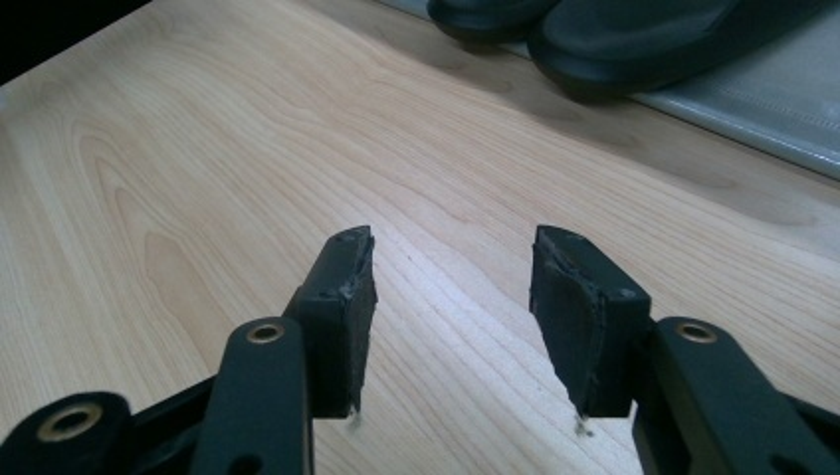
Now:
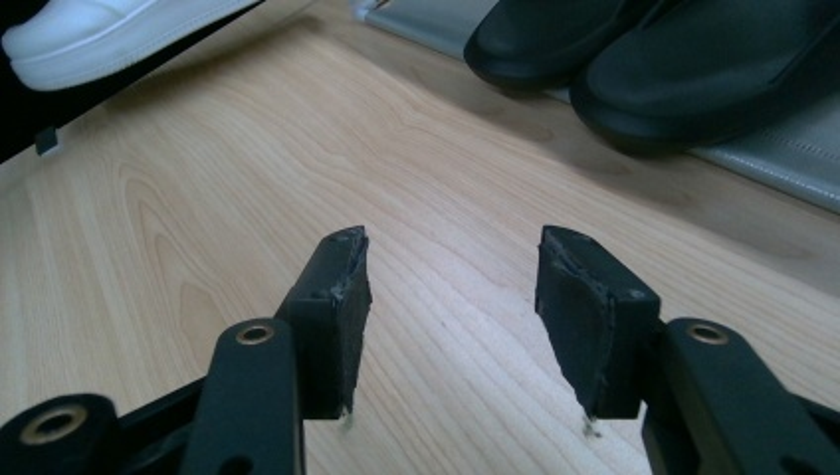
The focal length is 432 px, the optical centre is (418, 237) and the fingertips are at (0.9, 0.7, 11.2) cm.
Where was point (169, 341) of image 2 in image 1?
[135, 287]
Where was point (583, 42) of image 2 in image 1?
out of view
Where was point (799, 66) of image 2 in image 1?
[729, 16]
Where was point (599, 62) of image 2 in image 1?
[555, 13]
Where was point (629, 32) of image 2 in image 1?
out of view
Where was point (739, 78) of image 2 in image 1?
[679, 27]
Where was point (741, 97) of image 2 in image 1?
[679, 44]
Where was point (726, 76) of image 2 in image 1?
[666, 25]
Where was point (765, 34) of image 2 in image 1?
out of view
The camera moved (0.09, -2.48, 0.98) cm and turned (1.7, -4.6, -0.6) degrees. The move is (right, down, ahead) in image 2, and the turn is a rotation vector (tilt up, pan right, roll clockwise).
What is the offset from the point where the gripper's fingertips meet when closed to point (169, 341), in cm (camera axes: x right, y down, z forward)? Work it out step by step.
Match in image 1: (135, 287)
Lens distortion: small
With the camera's turn undone = (135, 287) rotated by (-1.7, 4.6, 0.6) degrees = (181, 295)
Shift in y = 295 - 341 = -46 px
Pixels from centre = 295 - 237 = 58 px
Depth = (focal length · move down - pixels from centre · move ahead) / shift = (432 · (-2.48) - 58 · 0.98) / (-46) = (-1071.36 - 56.84) / (-46) = -1128.2 / (-46) = 24.5 cm
Right of the camera = (x - centre x) · depth / focal length = (169 - 418) · 24.5 / 432 = -14.1 cm
Down from the camera = (y - centre y) · depth / focal length = (341 - 237) · 24.5 / 432 = 5.9 cm
From the fingertips = (right, down, depth) - fingertips = (-14.1, 5.9, 24.5) - (0.9, 0.7, 11.2) = (-15.0, 5.2, 13.3) cm
Would the fingertips close on that exact spot? no
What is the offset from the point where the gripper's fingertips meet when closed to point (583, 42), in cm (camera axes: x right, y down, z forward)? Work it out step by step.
Match in image 1: out of view, so can't triangulate
Estimated depth ≈ 24.6 cm
Right of the camera = (x - centre x) · depth / focal length = (583 - 418) · 24.6 / 432 = 9.4 cm
Down from the camera = (y - centre y) · depth / focal length = (42 - 237) · 24.6 / 432 = -11.1 cm
From the fingertips = (right, down, depth) - fingertips = (9.4, -11.1, 24.6) - (0.9, 0.7, 11.2) = (8.5, -11.8, 13.4) cm
Would the fingertips close on that exact spot? no
